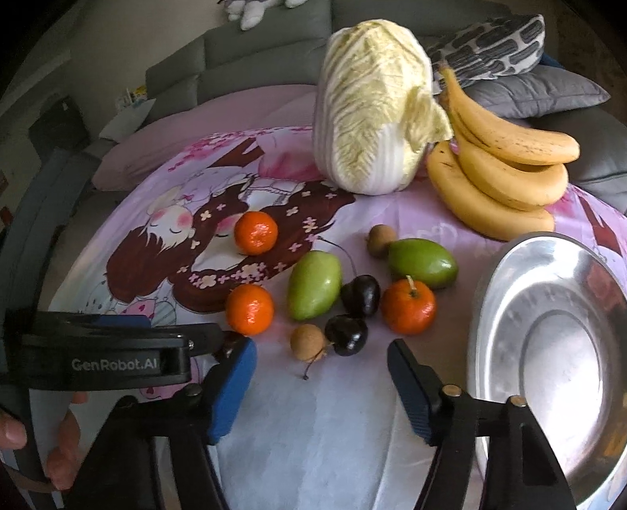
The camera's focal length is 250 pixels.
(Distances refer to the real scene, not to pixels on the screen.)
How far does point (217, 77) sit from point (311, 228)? roughly 1319 mm
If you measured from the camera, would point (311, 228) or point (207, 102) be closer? point (311, 228)
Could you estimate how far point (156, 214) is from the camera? roughly 294 mm
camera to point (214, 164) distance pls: roughly 365 mm
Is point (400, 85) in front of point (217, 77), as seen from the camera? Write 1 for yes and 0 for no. 1
